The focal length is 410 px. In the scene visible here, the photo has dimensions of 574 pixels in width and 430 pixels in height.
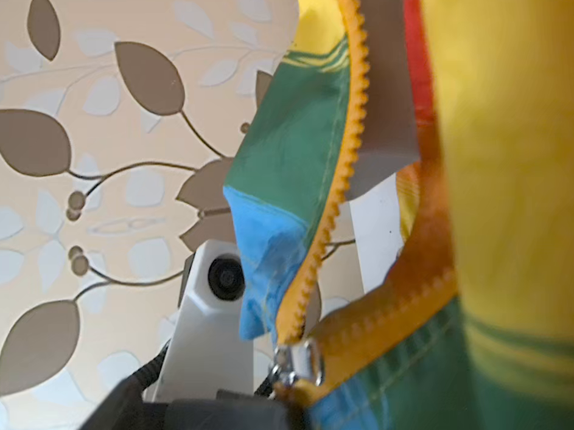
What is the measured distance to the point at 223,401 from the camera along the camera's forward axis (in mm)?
85

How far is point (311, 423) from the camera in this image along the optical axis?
0.273 feet

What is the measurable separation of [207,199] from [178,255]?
89 mm

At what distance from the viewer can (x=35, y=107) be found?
24.71 inches

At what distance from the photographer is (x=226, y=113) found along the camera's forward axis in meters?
0.635

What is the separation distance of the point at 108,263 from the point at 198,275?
0.446m

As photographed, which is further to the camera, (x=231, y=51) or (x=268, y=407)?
(x=231, y=51)

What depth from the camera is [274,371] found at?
0.329ft

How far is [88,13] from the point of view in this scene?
63.8 centimetres

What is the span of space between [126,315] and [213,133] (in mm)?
285

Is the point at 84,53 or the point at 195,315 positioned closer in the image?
the point at 195,315

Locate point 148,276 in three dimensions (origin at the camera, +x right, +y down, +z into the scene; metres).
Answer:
(-0.206, 0.083, 0.620)

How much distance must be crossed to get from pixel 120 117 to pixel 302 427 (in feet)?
2.091

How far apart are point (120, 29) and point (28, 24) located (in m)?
0.155

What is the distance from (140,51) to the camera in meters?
0.636

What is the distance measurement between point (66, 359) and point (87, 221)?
7.34 inches

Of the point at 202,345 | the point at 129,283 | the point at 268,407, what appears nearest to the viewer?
the point at 268,407

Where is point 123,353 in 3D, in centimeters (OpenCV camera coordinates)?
(-23.7, 18.4, 61.4)

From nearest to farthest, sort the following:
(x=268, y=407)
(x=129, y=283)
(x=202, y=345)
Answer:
1. (x=268, y=407)
2. (x=202, y=345)
3. (x=129, y=283)

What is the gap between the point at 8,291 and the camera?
0.613 meters

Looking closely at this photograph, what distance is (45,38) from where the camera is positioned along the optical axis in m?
0.634

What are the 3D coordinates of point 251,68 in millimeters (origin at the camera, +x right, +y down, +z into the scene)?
(-58, -224, 639)
